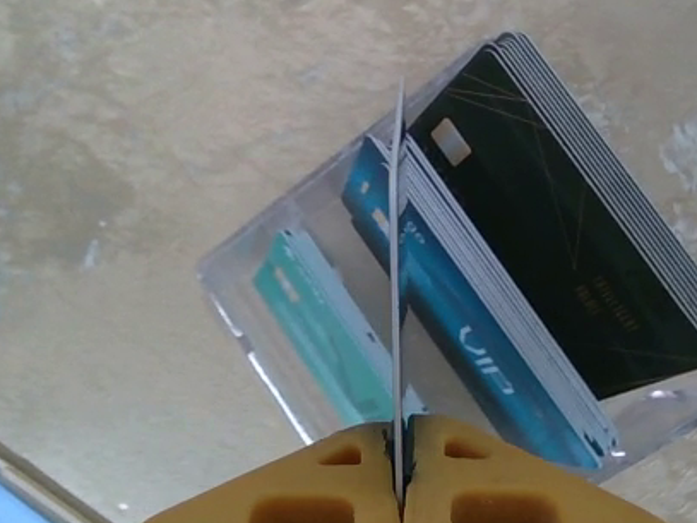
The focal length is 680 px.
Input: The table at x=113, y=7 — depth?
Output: 242 mm
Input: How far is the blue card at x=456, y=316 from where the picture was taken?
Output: 171 mm
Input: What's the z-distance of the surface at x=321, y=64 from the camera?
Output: 229 mm
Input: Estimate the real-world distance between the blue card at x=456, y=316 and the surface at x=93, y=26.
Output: 171 mm
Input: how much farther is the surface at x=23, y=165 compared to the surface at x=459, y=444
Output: 165 mm
